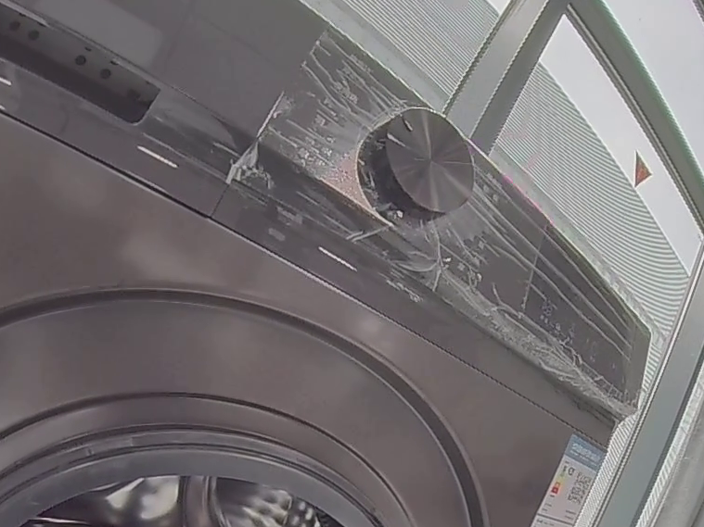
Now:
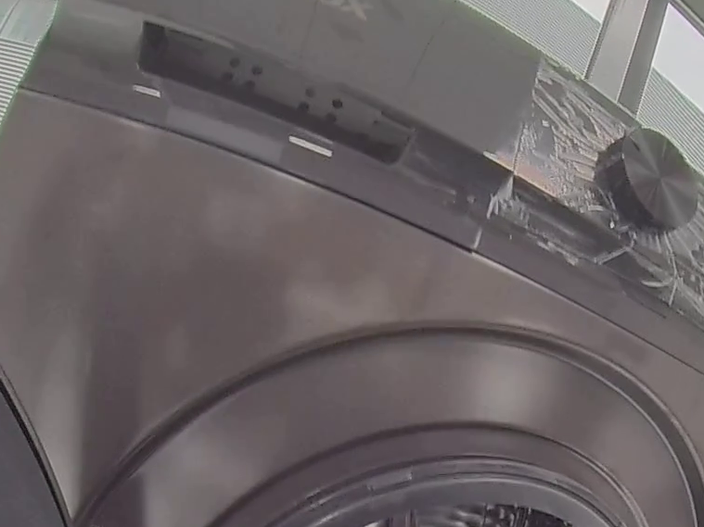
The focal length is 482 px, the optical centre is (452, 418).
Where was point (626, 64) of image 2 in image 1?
[507, 66]
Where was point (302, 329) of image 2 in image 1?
[34, 282]
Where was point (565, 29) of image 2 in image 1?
[468, 25]
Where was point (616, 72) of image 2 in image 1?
[496, 73]
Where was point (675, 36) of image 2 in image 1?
[567, 48]
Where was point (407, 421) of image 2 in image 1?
[136, 386]
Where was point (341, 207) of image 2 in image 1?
[81, 162]
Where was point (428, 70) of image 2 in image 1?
[192, 33]
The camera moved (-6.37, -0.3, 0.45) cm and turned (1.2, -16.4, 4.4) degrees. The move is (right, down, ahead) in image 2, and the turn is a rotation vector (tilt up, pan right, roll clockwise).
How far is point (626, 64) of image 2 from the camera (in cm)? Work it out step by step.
Same point in image 1: (507, 66)
Lens distortion: too large to triangulate
Estimated depth: about 94.9 cm
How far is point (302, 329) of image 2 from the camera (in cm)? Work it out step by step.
Same point in image 1: (34, 282)
Lens distortion: too large to triangulate
Estimated depth: about 19.6 cm
